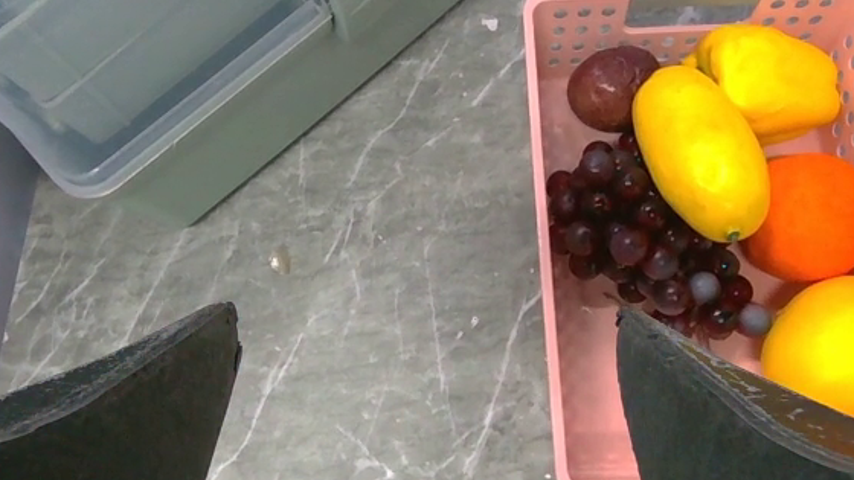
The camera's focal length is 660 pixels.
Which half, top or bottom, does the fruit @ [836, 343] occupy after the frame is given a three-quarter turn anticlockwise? bottom
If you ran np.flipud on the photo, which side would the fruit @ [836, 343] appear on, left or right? right
